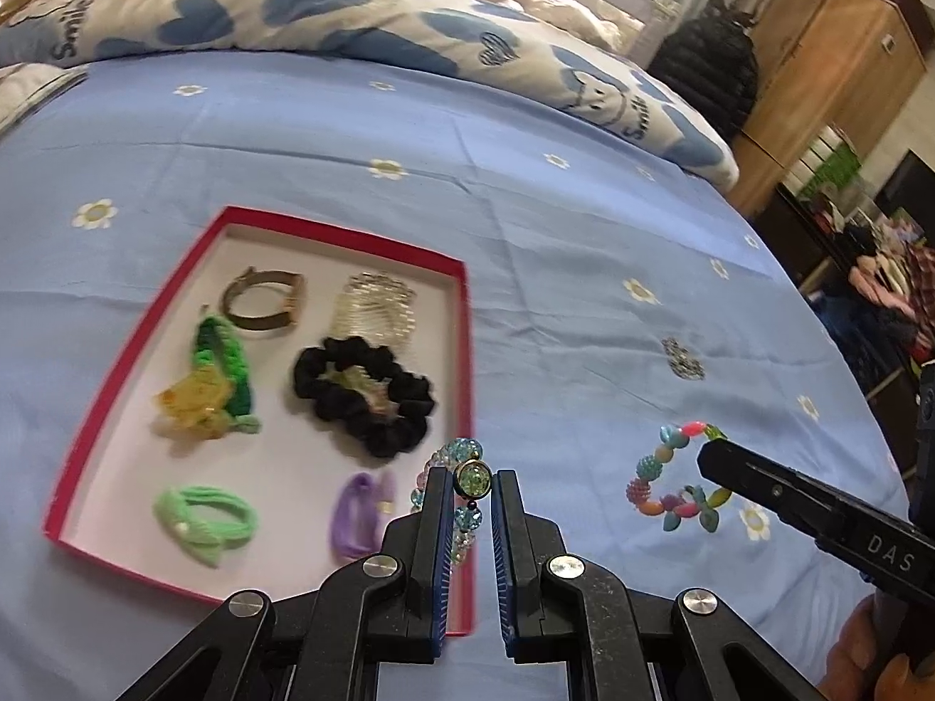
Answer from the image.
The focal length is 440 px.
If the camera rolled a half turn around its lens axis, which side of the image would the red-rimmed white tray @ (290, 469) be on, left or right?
right
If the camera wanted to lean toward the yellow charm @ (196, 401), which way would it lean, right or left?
left
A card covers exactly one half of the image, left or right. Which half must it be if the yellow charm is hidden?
left
